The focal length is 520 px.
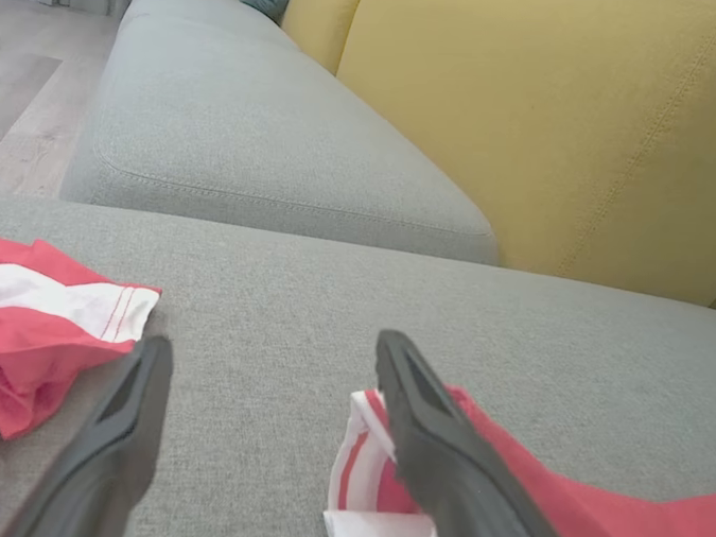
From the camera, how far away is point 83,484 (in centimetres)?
6.3

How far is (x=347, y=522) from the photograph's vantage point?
18.5cm

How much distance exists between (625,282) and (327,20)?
1305 millimetres

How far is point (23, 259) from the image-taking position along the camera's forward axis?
0.245m

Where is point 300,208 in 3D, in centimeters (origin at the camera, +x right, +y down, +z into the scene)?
(-6.7, -6.9, 59.7)

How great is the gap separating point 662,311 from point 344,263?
0.353 meters

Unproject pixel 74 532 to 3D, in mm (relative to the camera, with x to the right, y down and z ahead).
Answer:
(-35, 33, 57)

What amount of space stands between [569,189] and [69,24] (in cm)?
287.3

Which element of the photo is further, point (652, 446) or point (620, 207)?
point (620, 207)

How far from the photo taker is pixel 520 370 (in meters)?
0.336

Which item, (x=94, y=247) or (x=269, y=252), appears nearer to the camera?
(x=94, y=247)

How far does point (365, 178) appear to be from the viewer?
67.7 centimetres

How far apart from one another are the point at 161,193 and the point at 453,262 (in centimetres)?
30.4

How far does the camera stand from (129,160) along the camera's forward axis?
0.538 m

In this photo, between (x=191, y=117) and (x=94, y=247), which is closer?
(x=94, y=247)

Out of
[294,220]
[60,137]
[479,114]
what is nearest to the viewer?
[294,220]

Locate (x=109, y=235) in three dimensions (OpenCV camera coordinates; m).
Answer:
(-0.167, -0.024, 0.331)

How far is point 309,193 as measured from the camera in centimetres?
60.9

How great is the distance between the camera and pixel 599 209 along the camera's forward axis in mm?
692

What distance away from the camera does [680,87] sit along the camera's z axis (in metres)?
0.634

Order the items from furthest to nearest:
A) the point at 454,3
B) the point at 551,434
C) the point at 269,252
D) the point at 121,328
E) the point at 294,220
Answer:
1. the point at 454,3
2. the point at 294,220
3. the point at 269,252
4. the point at 551,434
5. the point at 121,328

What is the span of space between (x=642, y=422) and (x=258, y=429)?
9.48 inches

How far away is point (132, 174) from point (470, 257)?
17.16 inches
